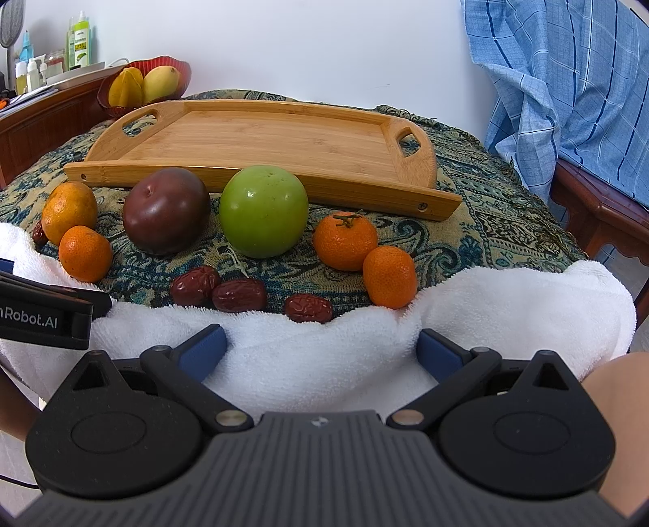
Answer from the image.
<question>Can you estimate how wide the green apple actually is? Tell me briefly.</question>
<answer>The green apple: about 55mm.</answer>
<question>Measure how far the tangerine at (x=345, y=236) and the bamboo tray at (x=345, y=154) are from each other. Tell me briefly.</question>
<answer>Somewhere around 157mm.</answer>
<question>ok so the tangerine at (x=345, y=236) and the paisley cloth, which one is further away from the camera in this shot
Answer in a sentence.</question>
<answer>That would be the paisley cloth.</answer>
